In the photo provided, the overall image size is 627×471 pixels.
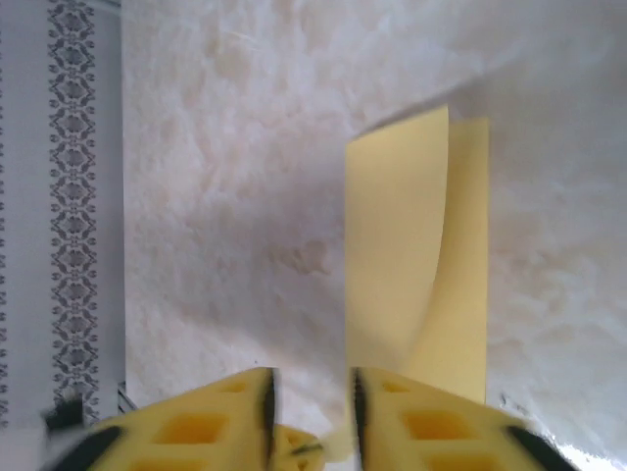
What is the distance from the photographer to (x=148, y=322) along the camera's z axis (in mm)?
592

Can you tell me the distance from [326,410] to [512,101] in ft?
0.770

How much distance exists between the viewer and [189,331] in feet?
1.559

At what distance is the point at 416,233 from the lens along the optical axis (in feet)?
0.732

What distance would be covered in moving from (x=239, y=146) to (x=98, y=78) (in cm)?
50.8

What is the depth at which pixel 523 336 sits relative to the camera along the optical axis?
18.0 cm

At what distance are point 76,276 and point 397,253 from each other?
0.656 m

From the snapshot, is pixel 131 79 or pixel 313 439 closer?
pixel 313 439

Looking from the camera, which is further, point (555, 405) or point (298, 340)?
point (298, 340)

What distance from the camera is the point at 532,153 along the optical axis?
175 mm

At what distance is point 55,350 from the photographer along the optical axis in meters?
0.663

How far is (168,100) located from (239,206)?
0.241 metres

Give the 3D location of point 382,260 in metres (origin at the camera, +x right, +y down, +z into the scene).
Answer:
(0.043, 0.013, 0.243)

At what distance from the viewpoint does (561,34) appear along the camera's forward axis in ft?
0.542

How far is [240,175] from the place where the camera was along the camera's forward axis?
37.3 cm

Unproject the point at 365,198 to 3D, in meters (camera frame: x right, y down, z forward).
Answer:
(0.034, -0.027, 0.252)

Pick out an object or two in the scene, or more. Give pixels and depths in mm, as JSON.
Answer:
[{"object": "paper", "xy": [392, 245], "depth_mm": 237}]

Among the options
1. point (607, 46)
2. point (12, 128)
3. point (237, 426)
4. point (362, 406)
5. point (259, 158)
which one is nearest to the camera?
point (237, 426)
